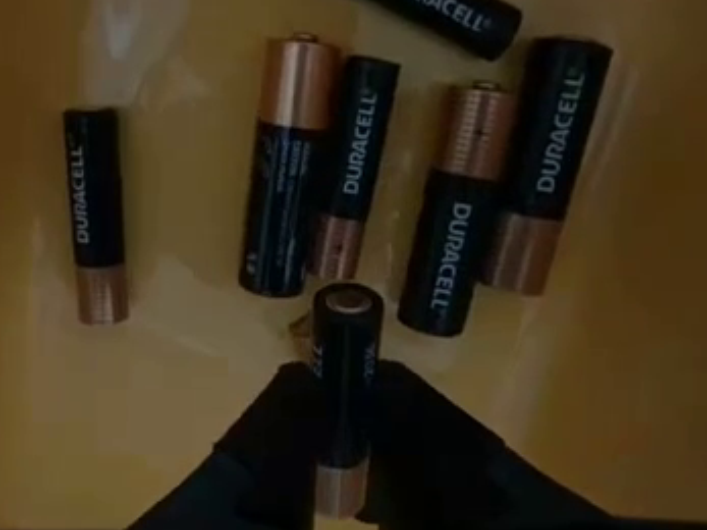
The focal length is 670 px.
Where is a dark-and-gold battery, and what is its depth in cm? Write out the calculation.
Location: (90, 125)
Edge pixels: (90, 111), (101, 323)
Size in the image = √((101 - 90)² + (323 - 111)²) = 212 px
Physical size ≈ 4.3 cm
Distance = focal length × physical size / size in the image = 670 × 4.3 / 212 = 13.6 cm
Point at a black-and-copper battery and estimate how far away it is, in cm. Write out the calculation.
Location: (294, 117)
Edge pixels: (269, 297), (306, 34)
Size in the image = √((306 - 269)² + (297 - 34)²) = 266 px
Physical size ≈ 5.0 cm
Distance = focal length × physical size / size in the image = 670 × 5.0 / 266 = 12.6 cm
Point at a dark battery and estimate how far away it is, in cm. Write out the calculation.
Location: (367, 90)
Edge pixels: (320, 162), (378, 174)
Size in the image = √((378 - 320)² + (174 - 162)²) = 59 px
Physical size ≈ 1.1 cm
Distance = focal length × physical size / size in the image = 670 × 1.1 / 59 = 12.5 cm
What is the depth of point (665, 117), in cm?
12.5
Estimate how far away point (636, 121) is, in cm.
13.0
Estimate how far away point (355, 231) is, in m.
0.13
